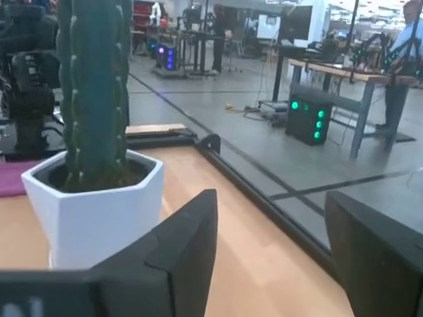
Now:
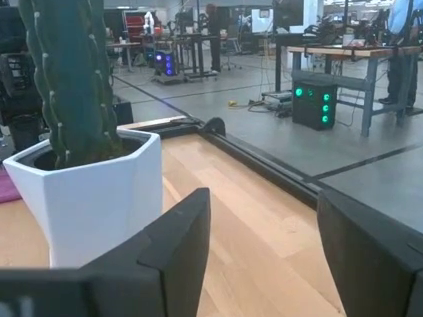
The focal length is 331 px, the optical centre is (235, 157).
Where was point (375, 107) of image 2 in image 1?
[366, 130]
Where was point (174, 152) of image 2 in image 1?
[170, 164]
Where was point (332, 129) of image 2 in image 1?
[323, 146]
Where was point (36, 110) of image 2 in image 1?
[44, 106]
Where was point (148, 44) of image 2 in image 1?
[152, 35]
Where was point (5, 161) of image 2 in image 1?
[23, 174]
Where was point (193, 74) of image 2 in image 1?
[193, 71]
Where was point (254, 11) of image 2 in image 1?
[261, 17]
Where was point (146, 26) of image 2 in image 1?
[152, 17]
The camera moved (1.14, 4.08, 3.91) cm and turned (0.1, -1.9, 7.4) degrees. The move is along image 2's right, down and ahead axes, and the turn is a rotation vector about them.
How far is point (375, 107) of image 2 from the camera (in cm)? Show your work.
Match in image 1: (366, 130)
Lens distortion: small
Corrected for the turn = (366, 130) rotated by (-0.1, 1.9, -7.4) degrees = (374, 113)
Shift in y = 113 − 107 = 6 px, too small to triangulate
Depth ≈ 335.4 cm
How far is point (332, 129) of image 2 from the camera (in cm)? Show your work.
Match in image 1: (323, 146)
Lens distortion: small
Corrected for the turn = (323, 146) rotated by (-0.1, 1.9, -7.4) degrees = (333, 134)
Shift in y = 134 − 129 = 5 px, too small to triangulate
Depth ≈ 325.0 cm
